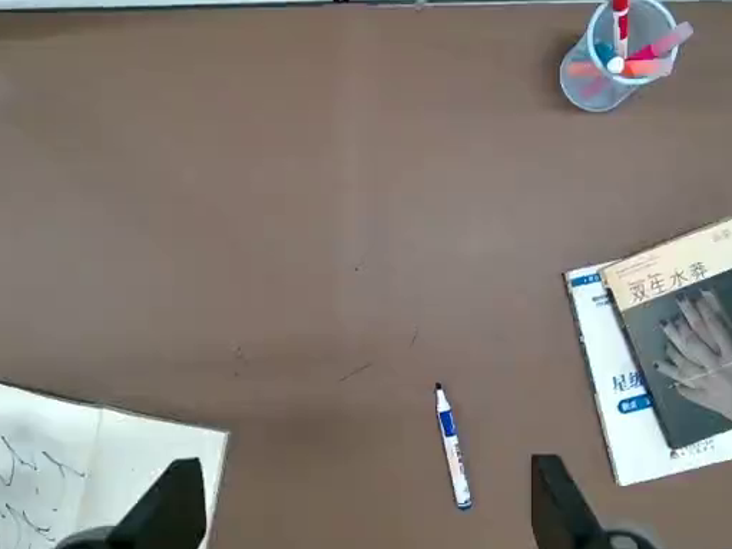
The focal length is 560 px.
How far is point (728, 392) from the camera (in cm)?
58.6
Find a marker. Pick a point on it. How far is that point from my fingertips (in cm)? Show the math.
Where the fingertips would meet: at (372, 459), depth ≈ 15.6 cm
Marker: at (453, 446), depth ≈ 59.6 cm
Ahead = object depth − fingertip depth = 59.6 − 15.6 = 44.0 cm
Right of the fingertips ≈ 6.3 cm
Down from the fingertips ≈ 14.1 cm
Straight-line distance = √(ahead² + right² + down²) = √(44.0² + 6.3² + 14.1²) = 46.6 cm
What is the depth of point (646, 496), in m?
0.604
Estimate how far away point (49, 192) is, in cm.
62.0
